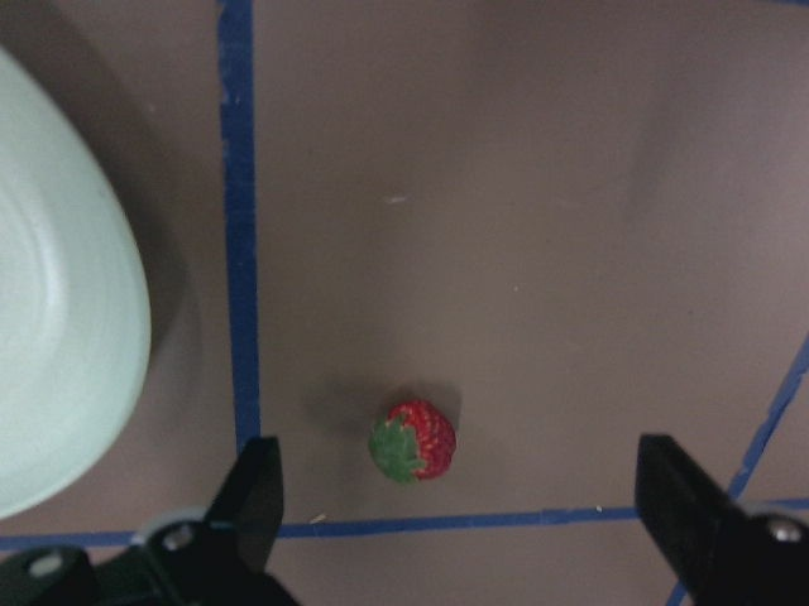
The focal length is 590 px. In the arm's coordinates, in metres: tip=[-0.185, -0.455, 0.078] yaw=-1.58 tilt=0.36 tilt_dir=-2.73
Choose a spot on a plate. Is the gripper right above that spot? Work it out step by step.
Plate: pixel (73, 299)
Where the gripper would land: (419, 307)
Gap right in the picture ≈ -0.114 m
Gap up in the picture ≈ 0.021 m
Picture right, in the arm's axes = (cos(yaw), sin(yaw)) = (cos(-1.58), sin(-1.58)) = (-0.009, -1.000)
Picture up, in the arm's axes = (-sin(yaw), cos(yaw)) = (1.000, -0.009)
Move = gap right * picture right + gap up * picture up = -0.114 * (-0.009, -1.000) + 0.021 * (1.000, -0.009) = (0.022, 0.114) m
New position = tip + move = (-0.185, -0.455) + (0.022, 0.114) = (-0.163, -0.341) m
Length of the move = sqrt(0.022^2 + 0.114^2) = 0.116 m
Lined up (within 0.02 m)? 0.116 >= 0.02, so no
